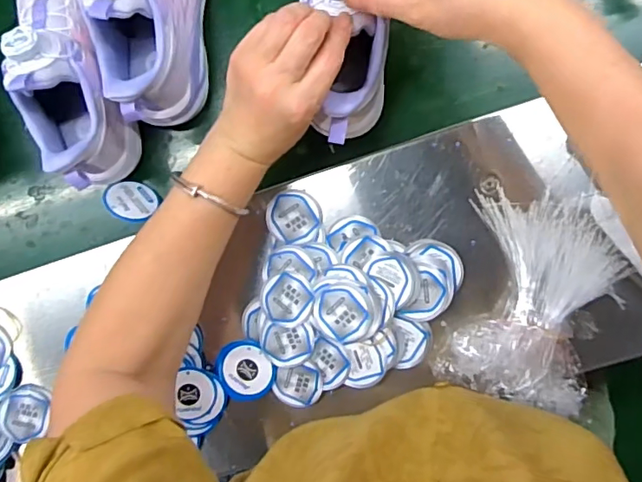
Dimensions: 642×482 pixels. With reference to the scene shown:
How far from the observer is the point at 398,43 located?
17.94 inches

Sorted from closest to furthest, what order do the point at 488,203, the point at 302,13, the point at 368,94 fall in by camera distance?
the point at 302,13 → the point at 368,94 → the point at 488,203

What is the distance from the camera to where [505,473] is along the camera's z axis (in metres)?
0.299

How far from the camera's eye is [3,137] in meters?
0.556

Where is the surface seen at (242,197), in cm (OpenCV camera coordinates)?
(-6.1, -3.4, 40.5)

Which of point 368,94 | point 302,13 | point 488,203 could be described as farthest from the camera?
point 488,203

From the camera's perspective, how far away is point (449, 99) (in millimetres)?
469

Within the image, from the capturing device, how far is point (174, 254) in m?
0.375

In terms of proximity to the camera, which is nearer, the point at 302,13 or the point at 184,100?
the point at 302,13

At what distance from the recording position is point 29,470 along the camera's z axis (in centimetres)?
30.7

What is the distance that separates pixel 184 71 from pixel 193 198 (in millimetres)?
128

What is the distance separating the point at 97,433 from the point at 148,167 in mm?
269

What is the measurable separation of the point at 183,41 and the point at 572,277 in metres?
0.373

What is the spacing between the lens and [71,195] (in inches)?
19.67

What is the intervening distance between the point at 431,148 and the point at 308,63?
0.149 metres

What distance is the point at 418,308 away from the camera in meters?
0.433

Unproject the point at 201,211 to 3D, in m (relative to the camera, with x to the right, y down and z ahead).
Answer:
(-0.087, -0.021, 0.382)

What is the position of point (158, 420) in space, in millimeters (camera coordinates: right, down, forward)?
(-104, 115, 336)

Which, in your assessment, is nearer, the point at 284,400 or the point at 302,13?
the point at 302,13

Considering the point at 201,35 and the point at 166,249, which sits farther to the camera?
the point at 201,35

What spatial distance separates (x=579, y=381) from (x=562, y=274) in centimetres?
8.8

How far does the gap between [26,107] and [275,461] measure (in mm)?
333

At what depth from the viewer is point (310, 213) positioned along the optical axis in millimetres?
456
